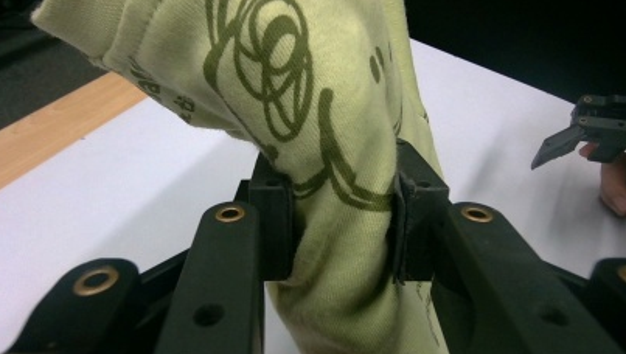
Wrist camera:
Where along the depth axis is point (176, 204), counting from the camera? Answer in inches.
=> 12.1
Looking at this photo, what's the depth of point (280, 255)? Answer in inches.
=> 3.3
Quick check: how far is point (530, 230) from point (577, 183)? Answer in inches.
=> 3.4
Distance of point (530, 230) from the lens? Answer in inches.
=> 12.3
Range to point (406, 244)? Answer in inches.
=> 3.2
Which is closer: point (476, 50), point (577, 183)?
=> point (577, 183)
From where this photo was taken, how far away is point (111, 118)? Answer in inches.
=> 14.5
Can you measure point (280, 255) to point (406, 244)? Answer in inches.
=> 1.2
